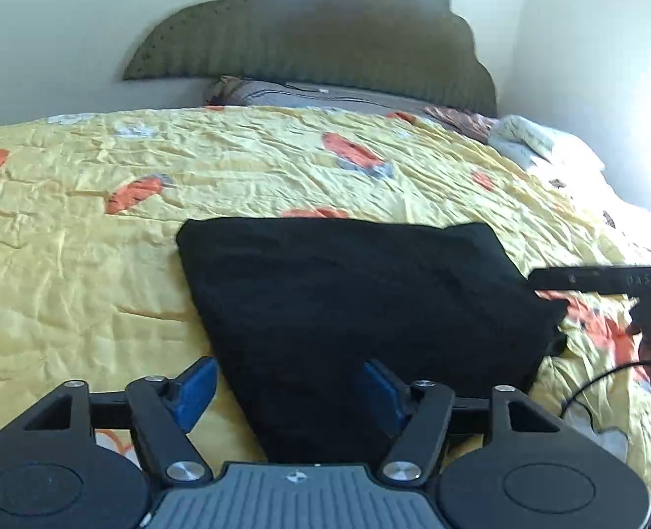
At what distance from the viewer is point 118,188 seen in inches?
13.69

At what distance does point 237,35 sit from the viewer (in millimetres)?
1209

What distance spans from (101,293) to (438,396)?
8.85 inches

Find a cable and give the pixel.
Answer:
[600,376]

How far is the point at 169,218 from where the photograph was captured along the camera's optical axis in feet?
1.048

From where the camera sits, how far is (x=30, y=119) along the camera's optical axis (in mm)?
1001

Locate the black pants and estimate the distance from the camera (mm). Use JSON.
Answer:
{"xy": [359, 303], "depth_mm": 239}

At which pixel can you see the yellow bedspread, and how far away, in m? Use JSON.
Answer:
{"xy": [53, 263], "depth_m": 0.229}

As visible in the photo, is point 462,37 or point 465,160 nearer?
point 465,160

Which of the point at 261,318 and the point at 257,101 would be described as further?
the point at 257,101

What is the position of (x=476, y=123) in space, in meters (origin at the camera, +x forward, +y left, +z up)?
(1.248, -0.579, 0.535)

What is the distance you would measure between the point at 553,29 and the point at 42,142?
8.153 ft

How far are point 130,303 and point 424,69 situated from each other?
75.07 inches

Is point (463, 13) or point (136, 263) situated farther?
point (463, 13)

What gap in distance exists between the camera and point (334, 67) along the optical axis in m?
1.478

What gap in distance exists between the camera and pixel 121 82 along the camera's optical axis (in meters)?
1.122

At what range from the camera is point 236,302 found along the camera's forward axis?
226 mm

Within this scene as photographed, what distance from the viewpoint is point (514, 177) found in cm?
67.3

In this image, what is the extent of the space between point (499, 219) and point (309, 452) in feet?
1.462

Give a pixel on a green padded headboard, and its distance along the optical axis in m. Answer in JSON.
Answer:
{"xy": [325, 46], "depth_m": 1.400}

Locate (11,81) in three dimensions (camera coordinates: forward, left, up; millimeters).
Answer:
(870, 1156, 717)
